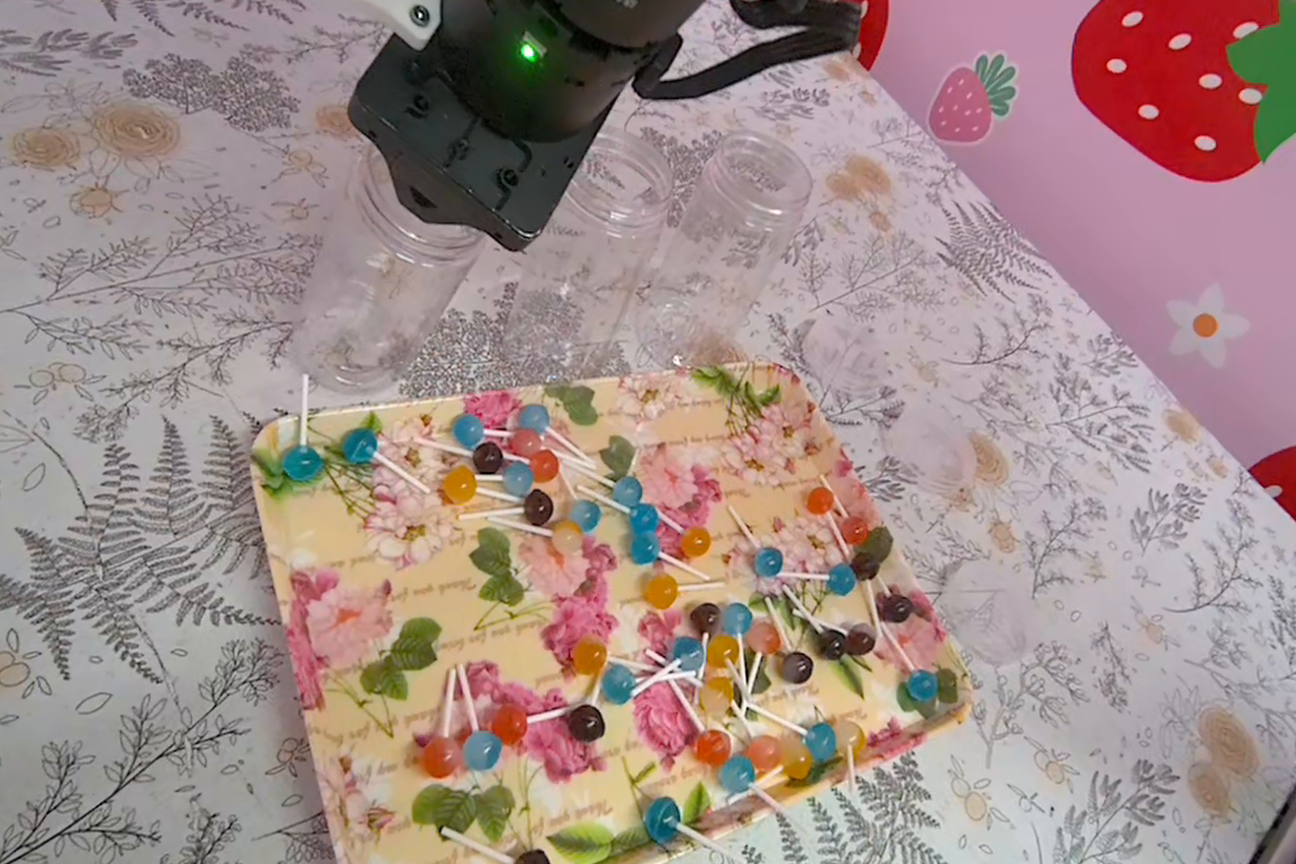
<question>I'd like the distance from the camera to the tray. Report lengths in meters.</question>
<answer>about 0.31 metres</answer>
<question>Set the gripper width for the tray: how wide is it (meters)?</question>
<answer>about 0.29 metres</answer>
